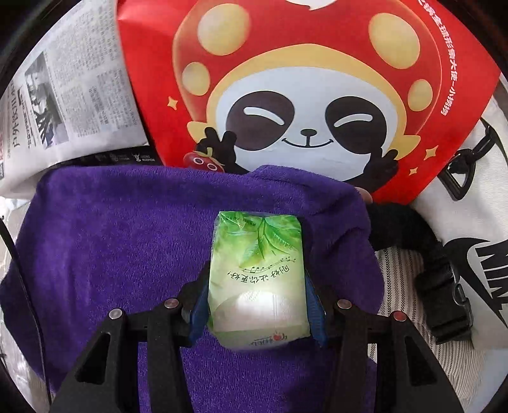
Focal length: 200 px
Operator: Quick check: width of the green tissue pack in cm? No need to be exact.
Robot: About 5 cm.
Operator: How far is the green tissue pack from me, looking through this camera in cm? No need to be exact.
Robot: About 10 cm.
